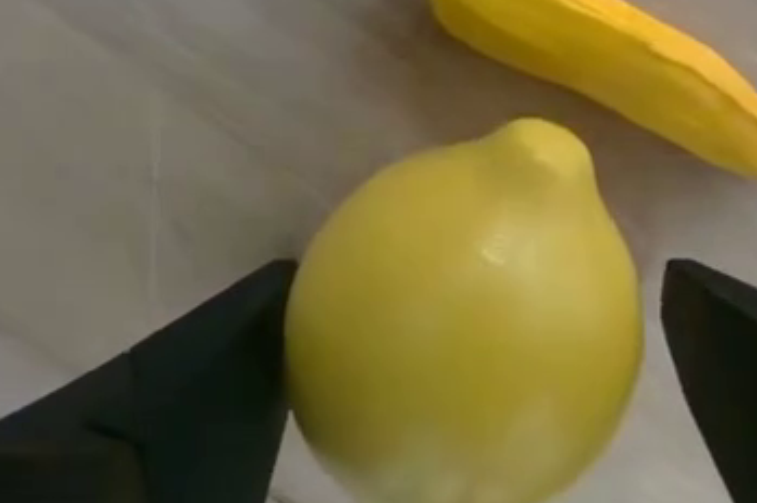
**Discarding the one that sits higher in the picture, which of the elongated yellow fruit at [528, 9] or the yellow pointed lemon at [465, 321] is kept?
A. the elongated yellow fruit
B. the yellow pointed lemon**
B

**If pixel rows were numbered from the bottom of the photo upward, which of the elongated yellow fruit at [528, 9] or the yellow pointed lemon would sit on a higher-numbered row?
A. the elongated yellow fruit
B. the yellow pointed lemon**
A

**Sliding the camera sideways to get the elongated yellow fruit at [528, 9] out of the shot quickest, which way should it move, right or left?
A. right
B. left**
B

